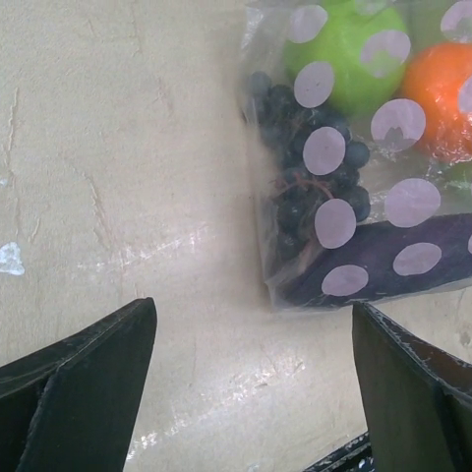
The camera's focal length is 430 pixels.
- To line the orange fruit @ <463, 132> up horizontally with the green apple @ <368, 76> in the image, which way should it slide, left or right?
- Left.
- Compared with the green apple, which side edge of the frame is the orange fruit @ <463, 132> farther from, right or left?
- Left.
